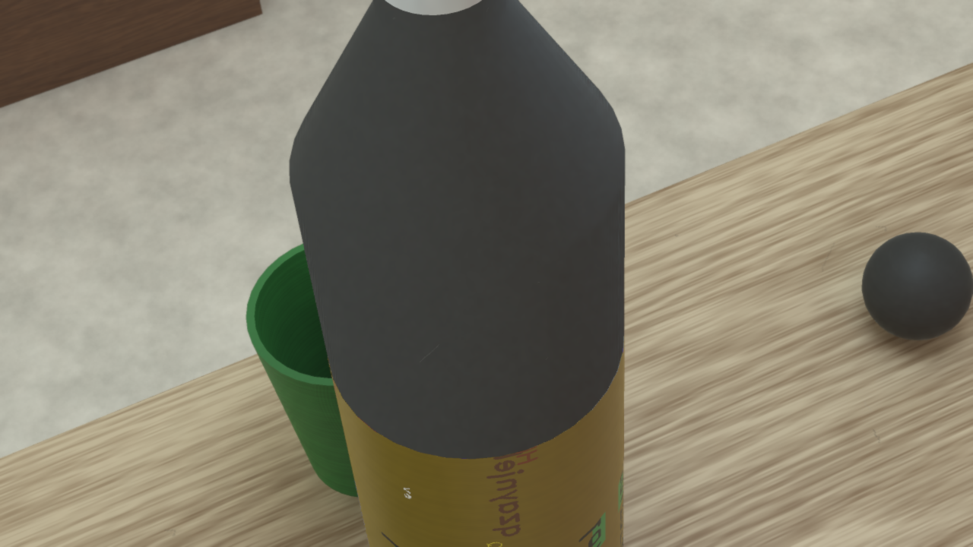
Measured from the camera, the ball at (917, 286) is 65.9 centimetres away.
Measured from the camera, point (522, 516) is 51.0 centimetres away.
Measured from the camera, point (771, 417) is 67.1 centimetres away.
Measured from the camera, point (603, 507) is 54.0 centimetres away.
Measured from the camera, point (489, 512) is 50.5 centimetres away.
Measured from the camera, point (502, 278) is 42.3 centimetres away.
From where the picture was taken, point (524, 374) is about 45.6 centimetres away.
